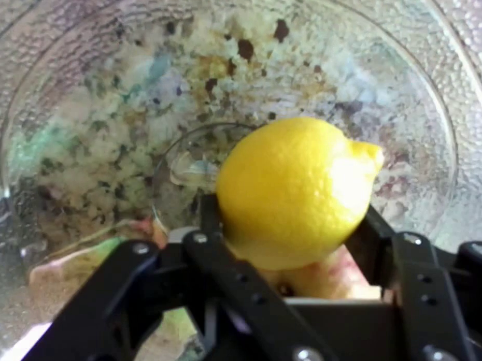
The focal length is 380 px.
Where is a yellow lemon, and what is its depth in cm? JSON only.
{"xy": [295, 186], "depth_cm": 13.8}
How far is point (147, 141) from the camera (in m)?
0.220
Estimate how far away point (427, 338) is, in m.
0.073
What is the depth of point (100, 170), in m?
0.224
